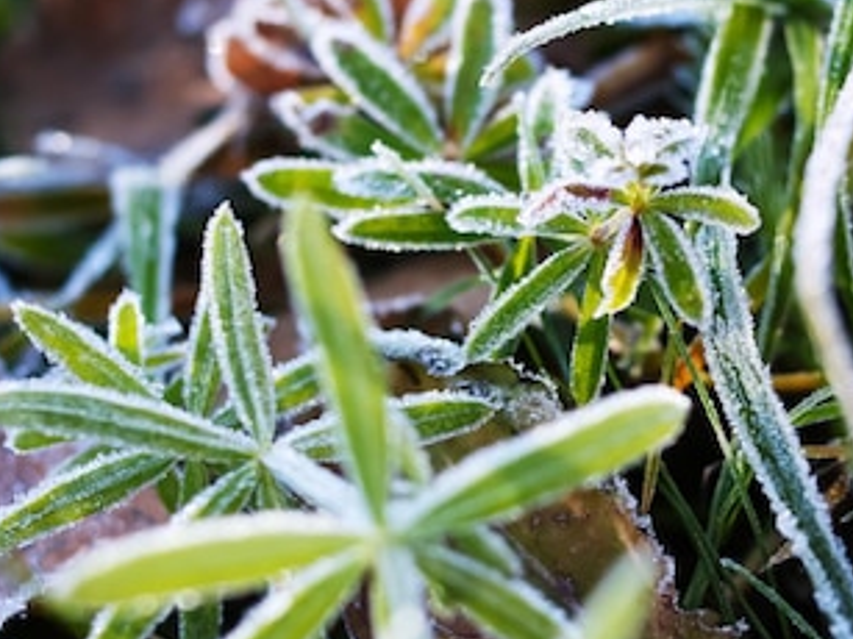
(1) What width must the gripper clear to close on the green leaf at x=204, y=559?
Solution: Approx. 0.5 cm.
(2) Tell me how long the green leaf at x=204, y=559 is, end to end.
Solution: Approx. 2.2 cm.
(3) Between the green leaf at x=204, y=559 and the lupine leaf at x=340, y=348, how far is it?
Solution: Approx. 1.7 cm.
